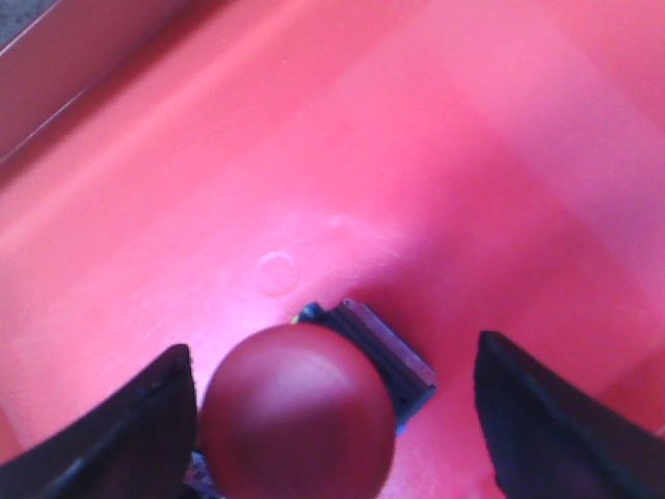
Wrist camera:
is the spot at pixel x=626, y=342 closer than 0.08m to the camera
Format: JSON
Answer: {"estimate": false}
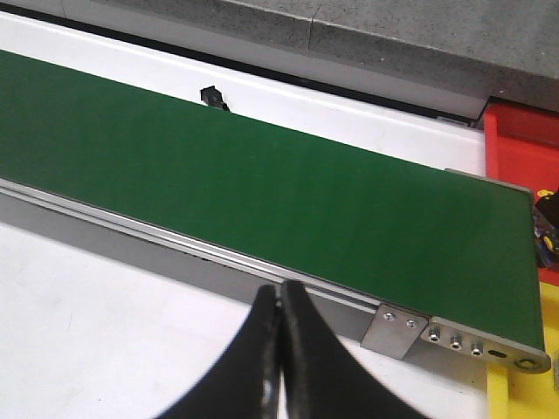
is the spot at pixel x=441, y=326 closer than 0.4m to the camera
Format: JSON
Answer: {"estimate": true}
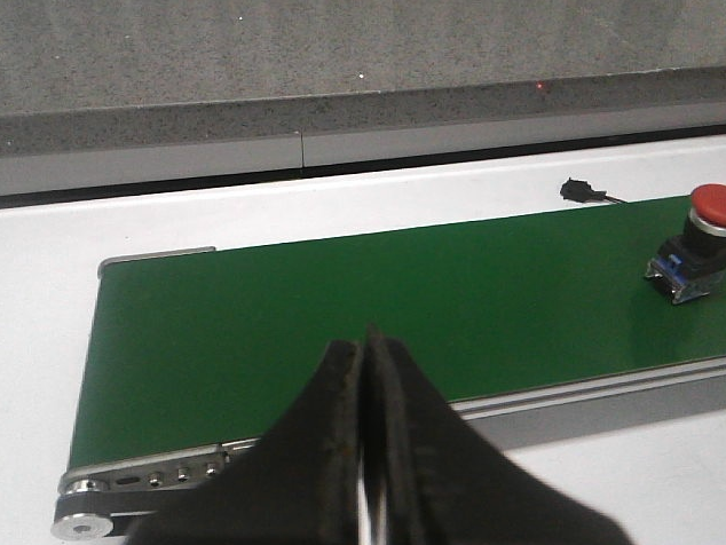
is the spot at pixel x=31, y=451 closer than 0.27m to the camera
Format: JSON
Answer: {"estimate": false}
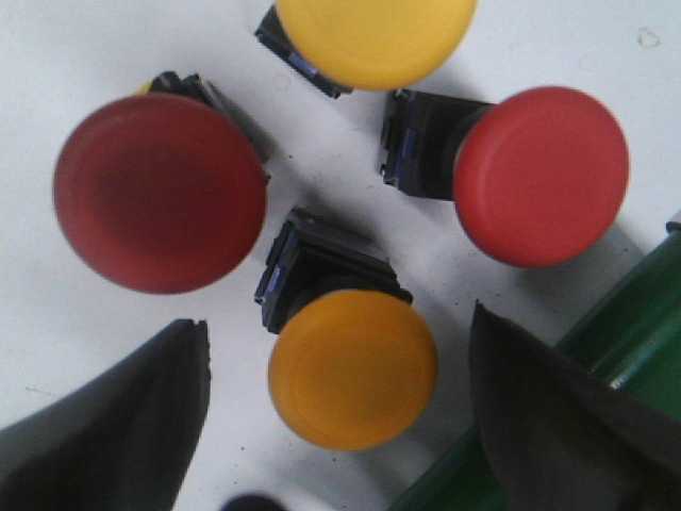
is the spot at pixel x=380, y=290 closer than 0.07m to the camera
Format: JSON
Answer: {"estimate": false}
